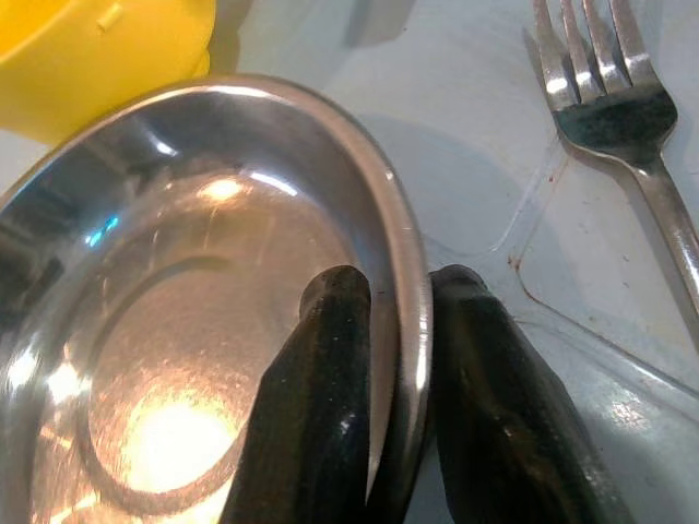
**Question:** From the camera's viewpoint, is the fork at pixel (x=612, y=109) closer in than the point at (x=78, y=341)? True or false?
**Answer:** true

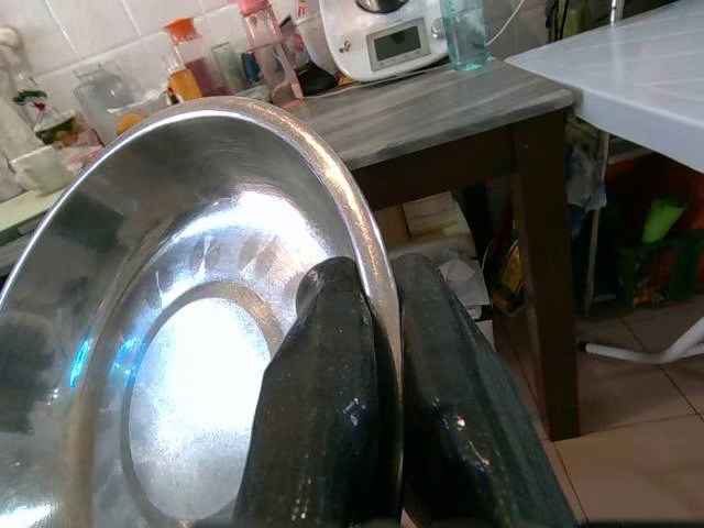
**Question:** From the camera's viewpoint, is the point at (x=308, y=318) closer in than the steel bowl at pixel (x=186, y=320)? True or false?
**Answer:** true

